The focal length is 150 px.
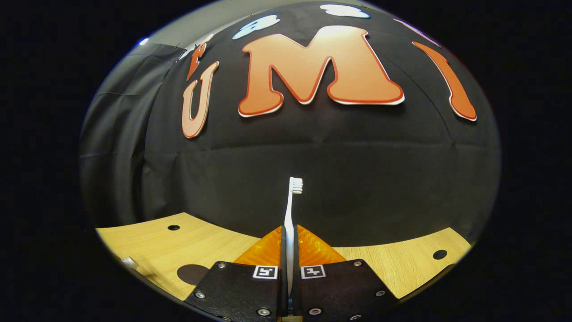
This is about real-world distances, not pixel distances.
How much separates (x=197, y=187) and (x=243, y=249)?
31.3cm

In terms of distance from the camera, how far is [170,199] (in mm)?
537

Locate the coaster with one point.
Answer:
[192,274]

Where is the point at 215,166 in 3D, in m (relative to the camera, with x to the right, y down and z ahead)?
(-0.218, 0.006, 0.398)

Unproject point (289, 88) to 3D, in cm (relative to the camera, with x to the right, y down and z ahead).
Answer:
(0.6, -18.0, 26.0)

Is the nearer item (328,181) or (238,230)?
(328,181)

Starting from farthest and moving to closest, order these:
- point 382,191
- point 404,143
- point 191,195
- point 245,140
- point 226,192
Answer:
point 191,195, point 226,192, point 245,140, point 382,191, point 404,143

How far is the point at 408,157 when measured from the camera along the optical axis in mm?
202

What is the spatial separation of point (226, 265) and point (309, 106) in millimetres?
292

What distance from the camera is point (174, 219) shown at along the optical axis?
0.462 m

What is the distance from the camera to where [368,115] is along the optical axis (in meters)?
0.218

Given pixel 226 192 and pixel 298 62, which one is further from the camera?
pixel 226 192

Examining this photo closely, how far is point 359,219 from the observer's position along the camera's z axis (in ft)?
0.883

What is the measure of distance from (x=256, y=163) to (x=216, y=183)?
0.187 meters

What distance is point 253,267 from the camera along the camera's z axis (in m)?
0.064

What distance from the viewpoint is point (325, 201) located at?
0.946 feet

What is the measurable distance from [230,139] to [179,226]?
475 millimetres

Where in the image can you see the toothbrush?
(291,201)

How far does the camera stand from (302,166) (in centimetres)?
29.1
